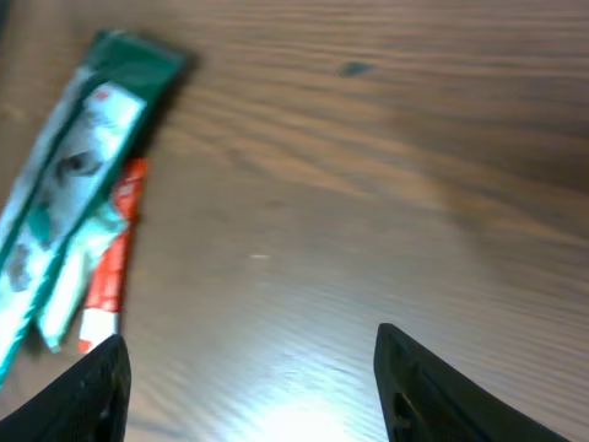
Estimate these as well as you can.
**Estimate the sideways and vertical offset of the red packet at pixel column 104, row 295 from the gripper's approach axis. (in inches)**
left by 4.2 inches, down by 4.2 inches

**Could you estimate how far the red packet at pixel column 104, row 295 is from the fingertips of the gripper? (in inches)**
9.2 inches

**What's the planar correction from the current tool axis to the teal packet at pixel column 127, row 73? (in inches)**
left by 3.6 inches, up by 1.8 inches

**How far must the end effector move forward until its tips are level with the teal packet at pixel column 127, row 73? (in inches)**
10.2 inches

